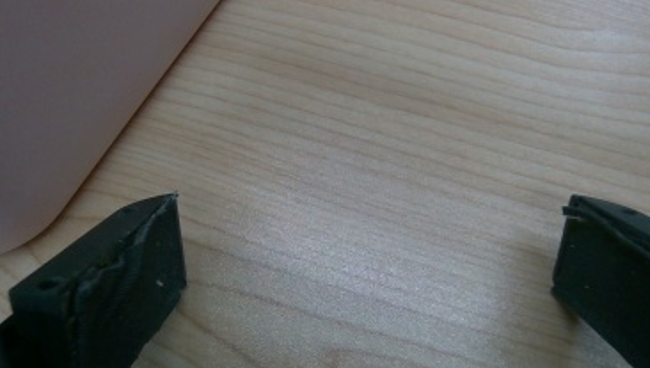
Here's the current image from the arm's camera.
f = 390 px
Looking through the camera, the pink box wall @ (x=55, y=84) is about 8.0 centimeters away.
From where the picture was taken, point (x=420, y=219) is about 10.3 centimeters away.
The distance between the lens and point (x=38, y=264) is 10.1 centimeters.
